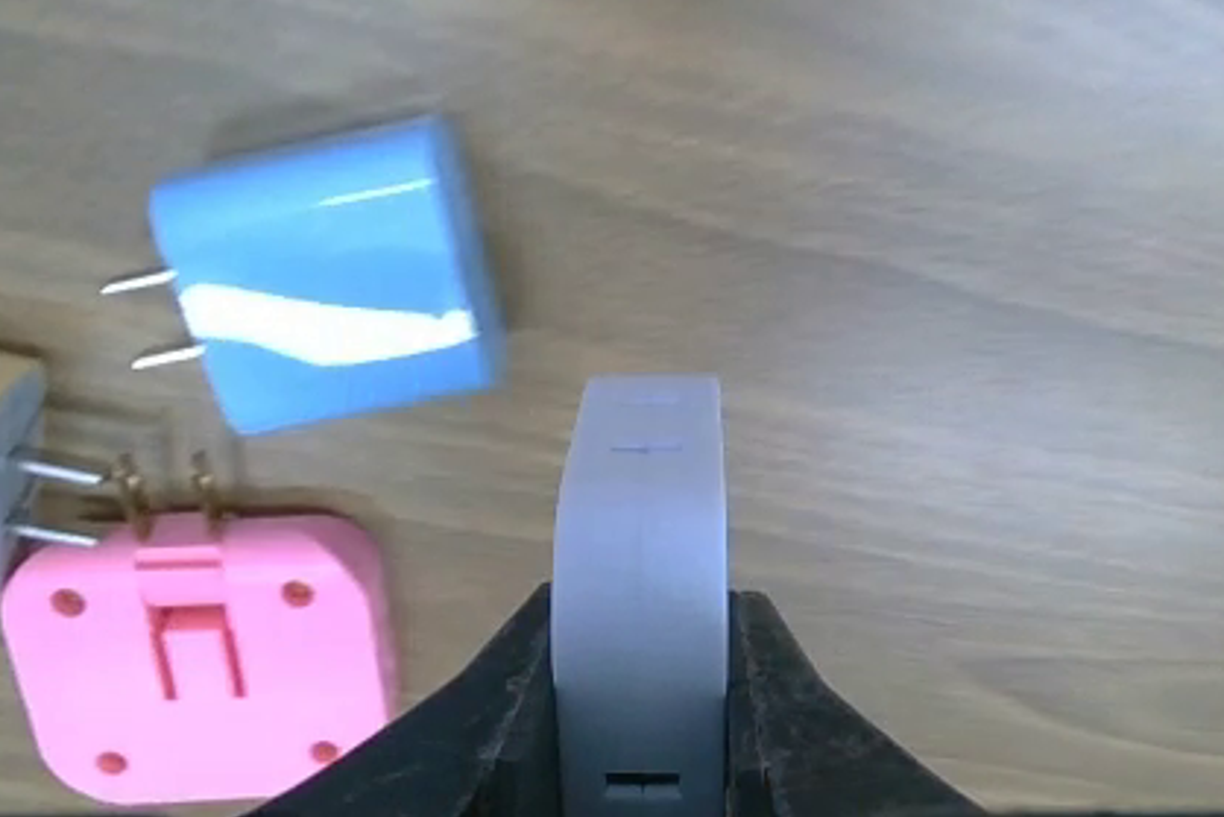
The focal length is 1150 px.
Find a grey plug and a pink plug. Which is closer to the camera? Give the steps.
Grey plug: pixel (639, 499), depth ≈ 10.9 cm
Pink plug: pixel (200, 657), depth ≈ 20.9 cm
Compare the depths: 10.9 < 20.9
Closer: grey plug
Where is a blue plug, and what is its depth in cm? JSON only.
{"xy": [329, 308], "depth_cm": 17.2}
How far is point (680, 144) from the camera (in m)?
0.19
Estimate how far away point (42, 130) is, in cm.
18.2
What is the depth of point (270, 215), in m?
0.17
